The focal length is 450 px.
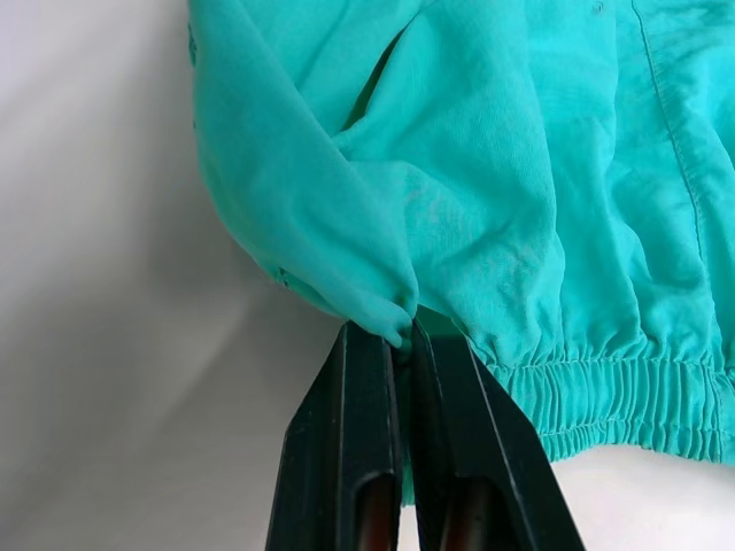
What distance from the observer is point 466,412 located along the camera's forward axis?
0.064 m

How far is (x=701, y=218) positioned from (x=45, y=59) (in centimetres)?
19.4

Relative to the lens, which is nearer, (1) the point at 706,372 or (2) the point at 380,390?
(2) the point at 380,390

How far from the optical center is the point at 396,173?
0.100 metres

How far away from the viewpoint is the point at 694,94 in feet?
0.521

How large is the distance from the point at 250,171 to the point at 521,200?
67mm

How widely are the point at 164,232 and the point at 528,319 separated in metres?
0.088

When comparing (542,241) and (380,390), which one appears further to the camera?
(542,241)

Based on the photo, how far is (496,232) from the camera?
11.0cm

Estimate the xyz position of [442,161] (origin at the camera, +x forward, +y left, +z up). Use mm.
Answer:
(109, -19, 28)

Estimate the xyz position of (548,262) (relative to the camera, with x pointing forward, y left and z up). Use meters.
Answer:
(0.112, -0.047, 0.003)

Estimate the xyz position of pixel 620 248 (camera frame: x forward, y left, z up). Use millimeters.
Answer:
(127, -74, 8)

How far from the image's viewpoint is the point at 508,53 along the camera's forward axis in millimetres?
116

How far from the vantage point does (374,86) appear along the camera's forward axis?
108 mm

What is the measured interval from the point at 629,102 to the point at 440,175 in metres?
0.096

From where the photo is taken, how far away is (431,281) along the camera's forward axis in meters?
0.101

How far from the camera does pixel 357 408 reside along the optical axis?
6.3 centimetres

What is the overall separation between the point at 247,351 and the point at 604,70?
0.478ft

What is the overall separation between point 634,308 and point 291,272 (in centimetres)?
9.5

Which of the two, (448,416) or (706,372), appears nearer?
(448,416)

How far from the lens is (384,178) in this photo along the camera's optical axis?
0.098 metres
